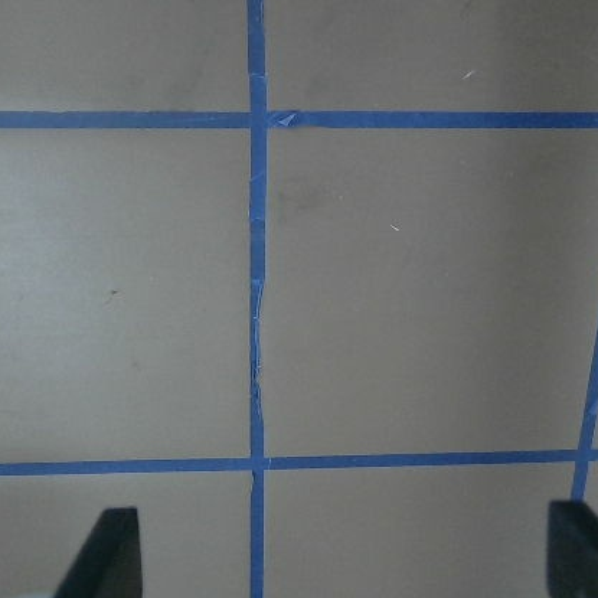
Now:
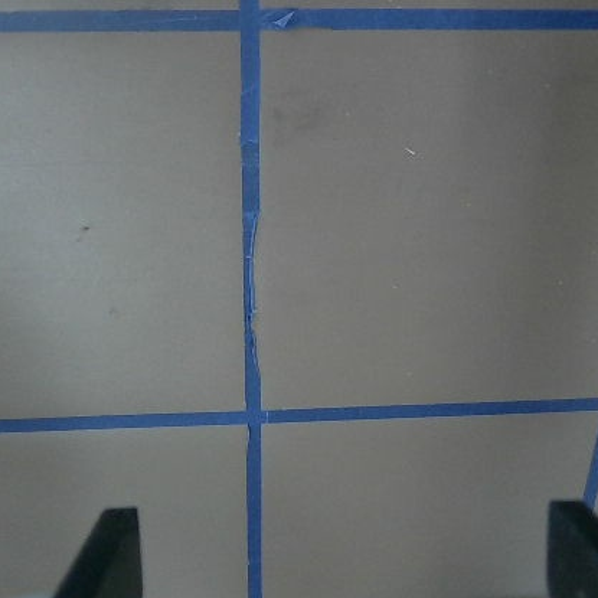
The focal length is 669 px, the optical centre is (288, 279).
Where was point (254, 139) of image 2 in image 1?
[261, 217]
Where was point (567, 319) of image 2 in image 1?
[538, 376]
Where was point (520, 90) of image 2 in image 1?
[489, 177]
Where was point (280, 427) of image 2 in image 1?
[281, 473]
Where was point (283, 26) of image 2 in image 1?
[286, 125]
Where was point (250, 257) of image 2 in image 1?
[256, 318]
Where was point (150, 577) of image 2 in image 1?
out of view
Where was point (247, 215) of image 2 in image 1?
[254, 282]
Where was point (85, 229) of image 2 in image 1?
[114, 293]
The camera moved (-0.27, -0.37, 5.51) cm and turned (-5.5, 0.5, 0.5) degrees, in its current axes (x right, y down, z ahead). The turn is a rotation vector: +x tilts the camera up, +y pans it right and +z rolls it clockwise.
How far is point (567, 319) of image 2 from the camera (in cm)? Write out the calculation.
In image 1: (538, 376)
Lens distortion: small
With the camera's turn undone = (538, 376) rotated by (5.5, -0.5, -0.5) degrees = (530, 309)
Shift in x = 530 - 567 = -37 px
Pixels from centre = 530 - 288 = 242 px
Depth = (focal length × move right - pixels from centre × move ahead) / shift = (669 × (-0.27) - 242 × 5.51) / (-37) = (-180.63 - 1333.42) / (-37) = -1514.05 / (-37) = 40.9 cm
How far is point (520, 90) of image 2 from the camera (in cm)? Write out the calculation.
In image 1: (489, 177)
Lens distortion: small
With the camera's turn undone = (489, 177) rotated by (5.5, -0.5, -0.5) degrees = (485, 109)
Shift in x = 485 - 520 = -35 px
Pixels from centre = 485 - 288 = 197 px
Depth = (focal length × move right - pixels from centre × move ahead) / shift = (669 × (-0.27) - 197 × 5.51) / (-35) = (-180.63 - 1085.47) / (-35) = -1266.1 / (-35) = 36.2 cm
